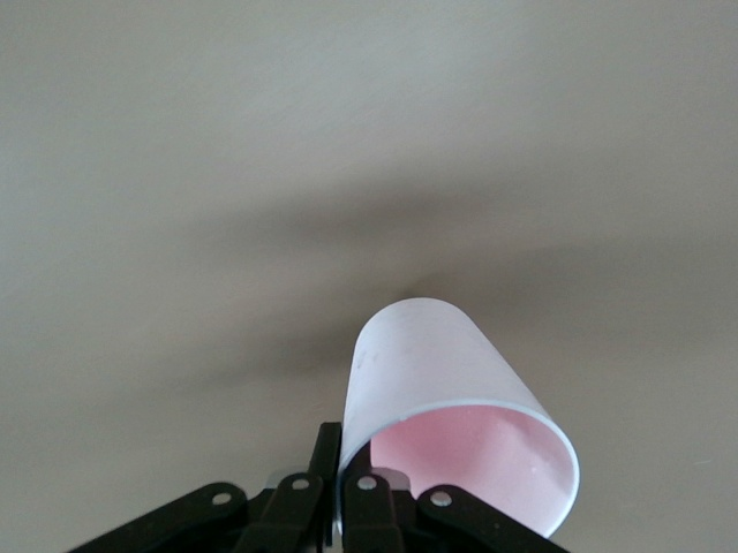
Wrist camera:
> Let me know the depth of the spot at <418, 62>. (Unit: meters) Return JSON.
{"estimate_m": 0.224}
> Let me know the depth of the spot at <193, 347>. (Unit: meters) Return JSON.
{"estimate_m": 0.274}
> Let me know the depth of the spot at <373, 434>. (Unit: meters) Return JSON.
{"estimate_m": 0.123}
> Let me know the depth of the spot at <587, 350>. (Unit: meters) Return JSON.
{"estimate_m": 0.273}
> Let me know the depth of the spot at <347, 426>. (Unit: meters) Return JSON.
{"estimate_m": 0.142}
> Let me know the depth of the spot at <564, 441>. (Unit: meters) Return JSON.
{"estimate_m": 0.123}
